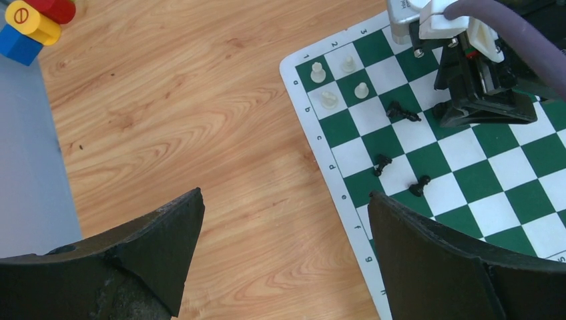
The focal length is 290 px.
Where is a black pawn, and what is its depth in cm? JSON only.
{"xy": [415, 189], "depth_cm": 30.5}
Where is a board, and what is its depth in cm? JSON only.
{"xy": [494, 165], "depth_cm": 30.2}
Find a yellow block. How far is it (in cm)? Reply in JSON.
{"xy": [28, 21], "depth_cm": 39.3}
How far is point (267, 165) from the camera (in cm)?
34.5
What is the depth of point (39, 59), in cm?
42.3
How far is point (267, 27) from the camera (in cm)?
36.6
